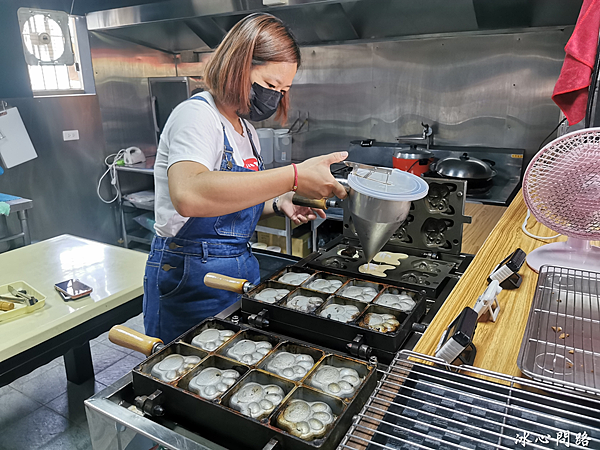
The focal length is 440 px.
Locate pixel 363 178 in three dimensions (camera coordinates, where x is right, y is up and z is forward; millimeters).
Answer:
(185, 135, 1291)

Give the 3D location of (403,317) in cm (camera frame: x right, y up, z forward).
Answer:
(26, -23, 111)

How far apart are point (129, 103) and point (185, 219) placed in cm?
422

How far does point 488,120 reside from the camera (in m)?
3.82

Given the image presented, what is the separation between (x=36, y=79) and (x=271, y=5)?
2.67 metres

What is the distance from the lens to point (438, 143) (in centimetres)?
407

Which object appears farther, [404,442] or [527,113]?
[527,113]

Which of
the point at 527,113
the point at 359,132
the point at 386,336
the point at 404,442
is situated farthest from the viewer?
the point at 359,132

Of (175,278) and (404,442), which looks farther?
(175,278)

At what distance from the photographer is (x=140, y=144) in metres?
5.41

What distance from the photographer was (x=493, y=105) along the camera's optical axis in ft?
12.4

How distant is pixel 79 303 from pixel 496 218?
7.42 feet

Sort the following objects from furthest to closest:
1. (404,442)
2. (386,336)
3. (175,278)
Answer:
(175,278) → (386,336) → (404,442)

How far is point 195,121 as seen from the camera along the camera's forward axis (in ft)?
4.52

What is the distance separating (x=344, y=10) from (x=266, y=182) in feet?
10.2

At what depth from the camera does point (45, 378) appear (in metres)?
2.89

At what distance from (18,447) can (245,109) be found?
2.16 meters

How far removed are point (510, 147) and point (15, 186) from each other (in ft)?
15.2

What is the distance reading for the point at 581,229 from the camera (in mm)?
1236

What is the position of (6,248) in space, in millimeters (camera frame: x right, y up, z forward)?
(-2751, -220, 4160)

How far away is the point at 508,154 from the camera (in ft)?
11.6

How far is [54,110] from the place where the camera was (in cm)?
457

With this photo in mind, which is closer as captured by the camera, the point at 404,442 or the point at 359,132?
the point at 404,442
